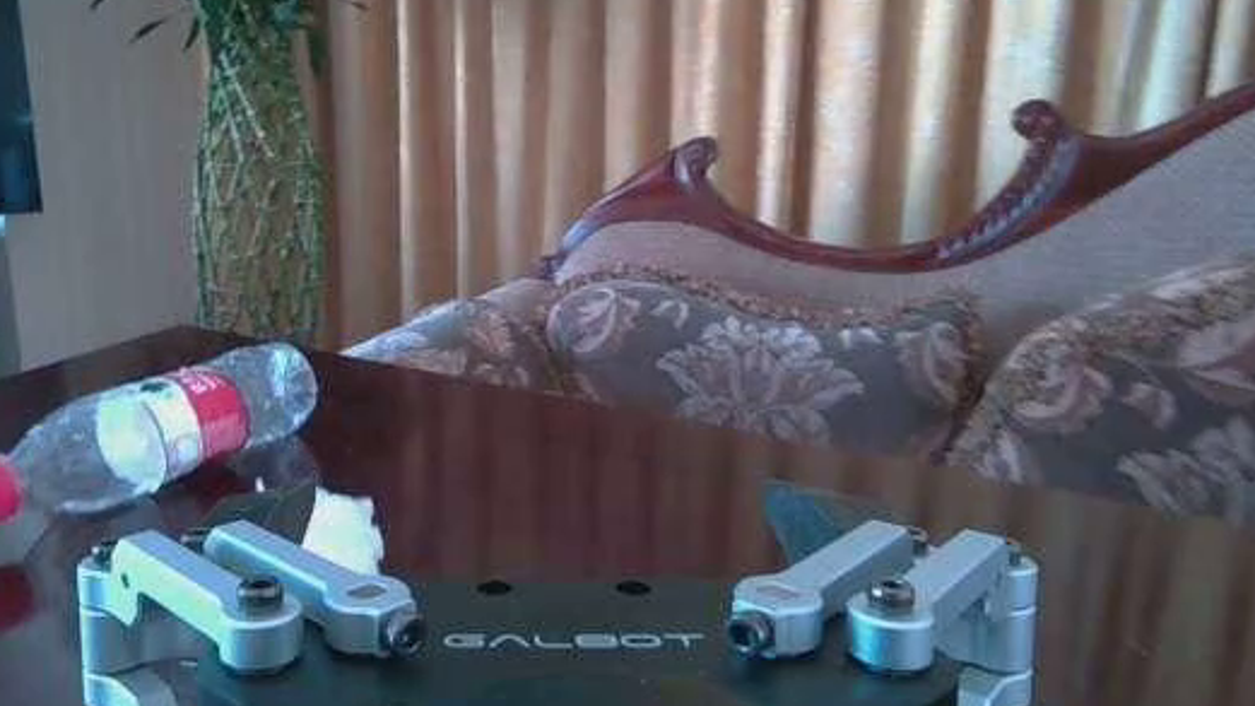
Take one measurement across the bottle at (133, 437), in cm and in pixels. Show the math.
Physical size ≈ 5.9 cm
Edge pixels: (115, 390), (154, 491)
Apparent size = √((154 − 115)² + (491 − 390)²) = 108 px
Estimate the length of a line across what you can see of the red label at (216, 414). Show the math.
Physical size ≈ 5.1 cm
Edge pixels: (197, 369), (233, 451)
Apparent size = √((233 − 197)² + (451 − 369)²) = 90 px
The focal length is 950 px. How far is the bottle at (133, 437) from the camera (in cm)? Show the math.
Distance = focal length × physical size ÷ apparent size = 950 × 5.9 ÷ 108 = 51.9 cm
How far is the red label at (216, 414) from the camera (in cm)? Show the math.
Distance = focal length × physical size ÷ apparent size = 950 × 5.1 ÷ 90 = 53.8 cm
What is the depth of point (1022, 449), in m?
1.29
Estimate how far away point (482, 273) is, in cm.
272.7
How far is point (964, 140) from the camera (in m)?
2.06
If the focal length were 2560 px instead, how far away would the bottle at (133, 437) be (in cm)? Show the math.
Distance = focal length × physical size ÷ apparent size = 2560 × 5.9 ÷ 108 = 139.9 cm
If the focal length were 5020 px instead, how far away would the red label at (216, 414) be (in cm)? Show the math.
Distance = focal length × physical size ÷ apparent size = 5020 × 5.1 ÷ 90 = 284.5 cm
